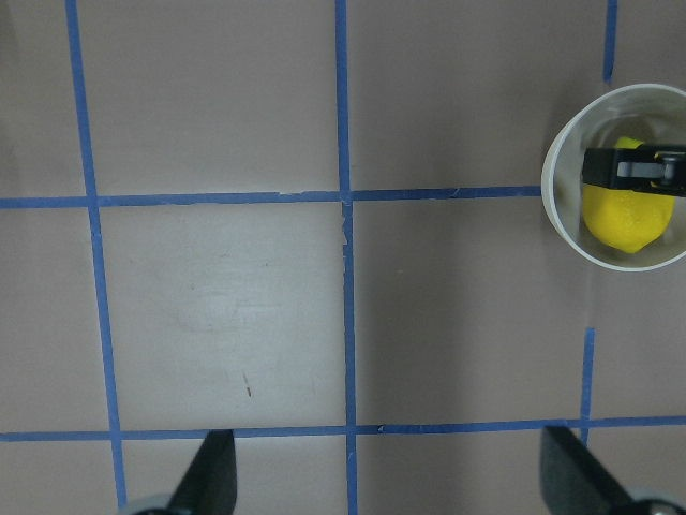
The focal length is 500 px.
Am I supposed to move up or down in my camera frame to point at the lemon?
up
how far do the fingers have to go forward to get to the lemon
(Unit: cm)
28
Need the left-right offset of the lemon wrt the fingertips. (Unit: cm) Positive means right.
23
